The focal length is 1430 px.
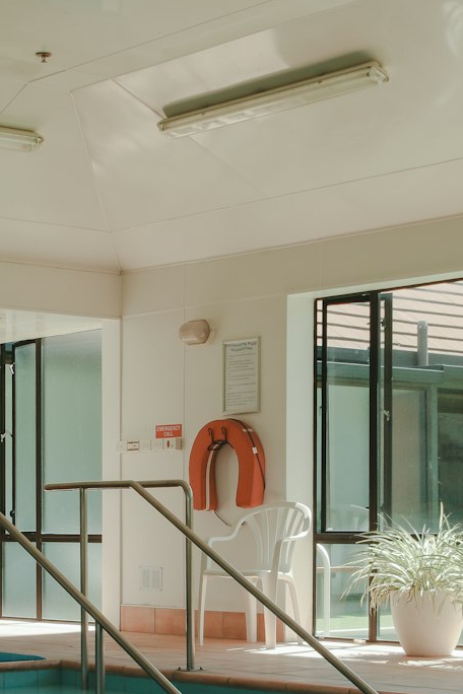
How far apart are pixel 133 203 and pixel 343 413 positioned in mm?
1816

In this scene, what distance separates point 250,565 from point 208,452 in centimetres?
75

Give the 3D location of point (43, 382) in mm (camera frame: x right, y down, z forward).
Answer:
(-1470, 274, 11085)

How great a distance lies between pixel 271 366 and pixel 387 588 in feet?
5.52

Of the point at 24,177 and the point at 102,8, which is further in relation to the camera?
the point at 24,177

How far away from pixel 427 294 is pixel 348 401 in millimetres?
808

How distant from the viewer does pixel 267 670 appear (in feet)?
22.3

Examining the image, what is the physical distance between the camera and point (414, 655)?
751 cm

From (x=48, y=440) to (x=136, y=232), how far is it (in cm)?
256

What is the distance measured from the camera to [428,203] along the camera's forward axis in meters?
7.74

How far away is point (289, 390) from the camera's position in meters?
8.55

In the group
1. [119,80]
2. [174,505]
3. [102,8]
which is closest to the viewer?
[102,8]

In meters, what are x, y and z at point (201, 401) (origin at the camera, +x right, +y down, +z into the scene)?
(-0.19, 0.35, 9.06)

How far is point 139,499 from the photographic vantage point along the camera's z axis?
371 inches

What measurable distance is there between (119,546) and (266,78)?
3.73 metres

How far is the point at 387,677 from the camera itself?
648cm

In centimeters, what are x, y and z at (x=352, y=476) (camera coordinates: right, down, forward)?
(72, 77, 851)

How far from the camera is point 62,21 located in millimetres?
6178

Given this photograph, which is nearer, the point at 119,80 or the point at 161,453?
the point at 119,80

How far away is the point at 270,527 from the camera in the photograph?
8441mm

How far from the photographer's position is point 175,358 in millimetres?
9254

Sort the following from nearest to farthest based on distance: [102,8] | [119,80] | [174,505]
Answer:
[102,8] < [119,80] < [174,505]

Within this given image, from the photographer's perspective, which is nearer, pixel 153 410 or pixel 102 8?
pixel 102 8
